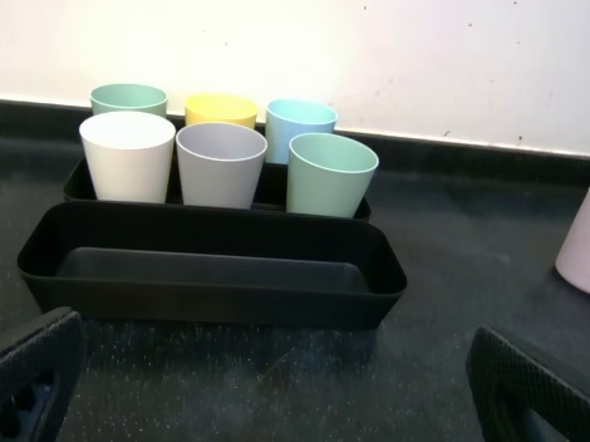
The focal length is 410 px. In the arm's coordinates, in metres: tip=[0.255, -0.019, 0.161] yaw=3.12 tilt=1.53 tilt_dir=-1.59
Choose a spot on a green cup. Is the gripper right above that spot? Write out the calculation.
Green cup: at (320, 171)
Where the gripper would land: below the picture
Gap right in the picture ≈ 0.042 m
Gap up in the picture ≈ 0.232 m
Picture right, in the arm's axes = (cos(yaw), sin(yaw)) = (cos(3.12), sin(3.12)) = (-1.000, 0.022)
Picture up, in the arm's axes = (-sin(yaw), cos(yaw)) = (-0.022, -1.000)
Move = gap right * picture right + gap up * picture up = 0.042 * (-1.000, 0.022) + 0.232 * (-0.022, -1.000) = (-0.047, -0.231) m
New position = tip + move = (0.255, -0.019) + (-0.047, -0.231) = (0.208, -0.250) m
Distance to move = sqrt((-0.047)^2 + (-0.231)^2) = 0.236 m
Lined up (within 0.02 m)? 0.236 >= 0.02, so no
